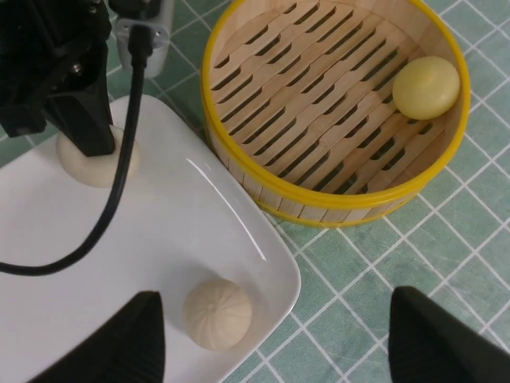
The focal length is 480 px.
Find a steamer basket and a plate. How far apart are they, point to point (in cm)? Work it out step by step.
Steamer basket: pixel (329, 157), depth ≈ 41.7 cm
Plate: pixel (189, 234), depth ≈ 40.9 cm
Gap in the image plane ≈ 13.7 cm
Depth gap = 41.7 − 40.9 = 0.8 cm
Total distance = √(gap in the image plane² + depth gap²) = √(13.7² + 0.8²) = 13.7 cm
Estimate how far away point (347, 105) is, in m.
0.435
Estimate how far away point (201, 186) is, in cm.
41.9
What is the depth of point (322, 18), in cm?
46.9
